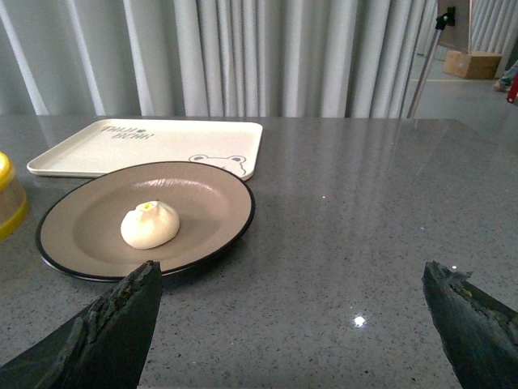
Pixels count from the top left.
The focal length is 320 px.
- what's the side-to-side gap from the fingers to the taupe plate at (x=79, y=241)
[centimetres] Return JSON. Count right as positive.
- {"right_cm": -18.9}
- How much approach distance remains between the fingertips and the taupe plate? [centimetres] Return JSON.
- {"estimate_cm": 18.0}
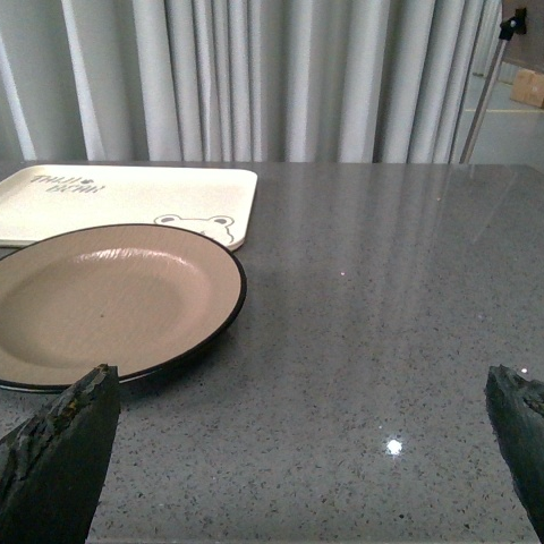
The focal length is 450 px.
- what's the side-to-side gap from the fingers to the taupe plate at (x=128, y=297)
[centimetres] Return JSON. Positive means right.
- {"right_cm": -12.0}
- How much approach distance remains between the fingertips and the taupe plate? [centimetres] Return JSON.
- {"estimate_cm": 25.4}
